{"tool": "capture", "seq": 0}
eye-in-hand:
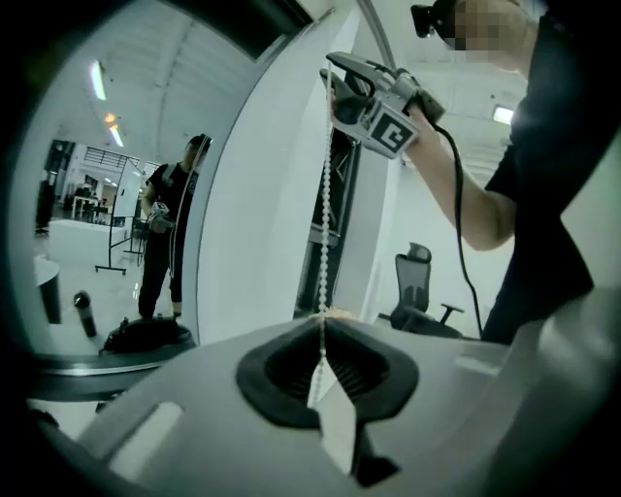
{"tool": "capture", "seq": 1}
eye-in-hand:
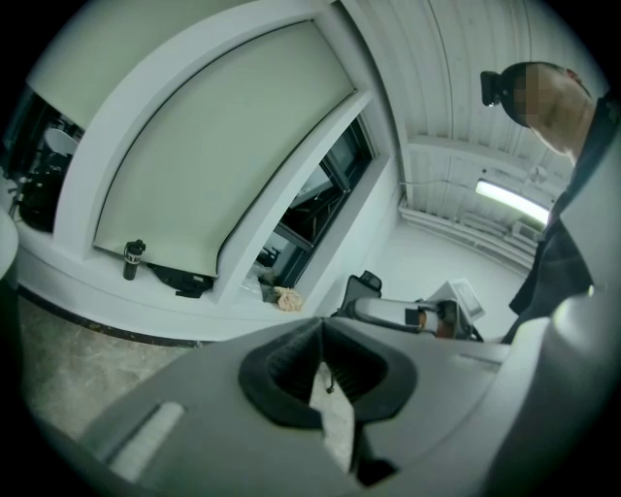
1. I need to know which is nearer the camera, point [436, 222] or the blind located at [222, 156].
The blind located at [222, 156].
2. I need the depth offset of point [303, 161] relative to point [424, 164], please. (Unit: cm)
-68.9 centimetres.
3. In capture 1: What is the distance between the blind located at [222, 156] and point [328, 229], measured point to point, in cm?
111.4 centimetres.
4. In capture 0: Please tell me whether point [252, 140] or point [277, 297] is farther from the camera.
Point [252, 140].
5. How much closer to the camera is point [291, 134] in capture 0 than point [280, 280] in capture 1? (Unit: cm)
133.6 centimetres.
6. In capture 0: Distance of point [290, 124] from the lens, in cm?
21.0 centimetres.
